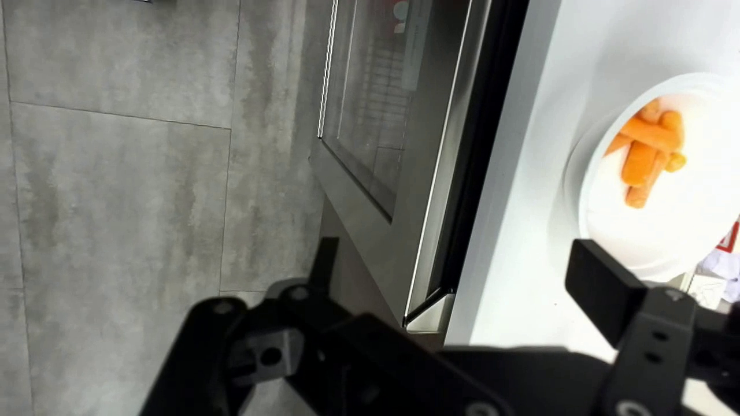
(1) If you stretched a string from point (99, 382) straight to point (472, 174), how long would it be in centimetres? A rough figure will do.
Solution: 139
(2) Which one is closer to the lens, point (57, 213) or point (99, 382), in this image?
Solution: point (57, 213)
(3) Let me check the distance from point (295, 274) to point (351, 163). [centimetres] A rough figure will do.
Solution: 70
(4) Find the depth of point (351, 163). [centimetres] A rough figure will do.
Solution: 71
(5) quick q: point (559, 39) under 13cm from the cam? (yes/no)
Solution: No.
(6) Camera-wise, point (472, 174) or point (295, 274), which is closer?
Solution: point (472, 174)
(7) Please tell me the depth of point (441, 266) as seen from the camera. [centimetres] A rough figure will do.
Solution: 39
